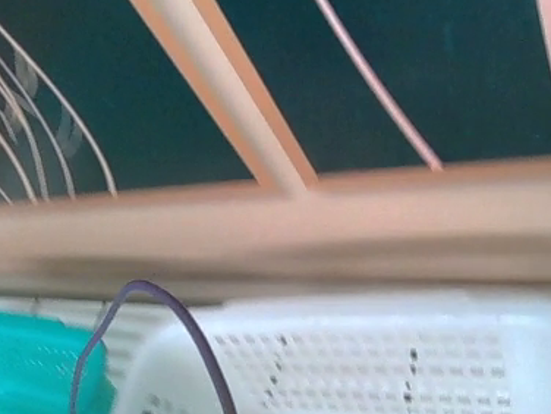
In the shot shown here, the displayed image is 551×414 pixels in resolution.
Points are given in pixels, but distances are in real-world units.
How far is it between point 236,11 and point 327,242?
198mm

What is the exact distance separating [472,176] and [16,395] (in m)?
0.442

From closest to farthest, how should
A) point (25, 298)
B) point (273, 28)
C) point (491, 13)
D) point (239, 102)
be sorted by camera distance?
point (491, 13) < point (273, 28) < point (239, 102) < point (25, 298)

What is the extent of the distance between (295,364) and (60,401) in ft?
0.832

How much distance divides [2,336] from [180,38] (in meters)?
0.288

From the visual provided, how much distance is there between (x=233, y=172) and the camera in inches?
15.25

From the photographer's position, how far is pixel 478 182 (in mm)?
336

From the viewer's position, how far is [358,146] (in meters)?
0.336

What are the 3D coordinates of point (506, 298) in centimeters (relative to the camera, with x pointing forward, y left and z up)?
(28.3, -11.0, -4.4)

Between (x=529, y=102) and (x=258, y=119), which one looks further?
(x=258, y=119)

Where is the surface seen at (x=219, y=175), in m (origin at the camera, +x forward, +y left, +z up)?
(0.393, 0.038, 0.021)

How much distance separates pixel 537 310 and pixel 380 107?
0.124m

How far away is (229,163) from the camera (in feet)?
1.244

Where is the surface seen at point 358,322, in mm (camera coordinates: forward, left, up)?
(304, -43, -61)

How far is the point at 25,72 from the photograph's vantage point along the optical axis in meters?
0.353

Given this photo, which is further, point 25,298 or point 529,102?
point 25,298

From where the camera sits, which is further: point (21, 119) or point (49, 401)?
point (49, 401)

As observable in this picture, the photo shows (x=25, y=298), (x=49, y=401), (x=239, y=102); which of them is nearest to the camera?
(x=239, y=102)

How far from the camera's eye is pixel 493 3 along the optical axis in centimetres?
24.7

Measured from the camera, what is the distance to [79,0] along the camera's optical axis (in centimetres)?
29.5

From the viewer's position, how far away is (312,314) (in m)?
0.318

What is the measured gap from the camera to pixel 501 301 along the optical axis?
28.1cm

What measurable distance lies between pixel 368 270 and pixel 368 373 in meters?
0.117
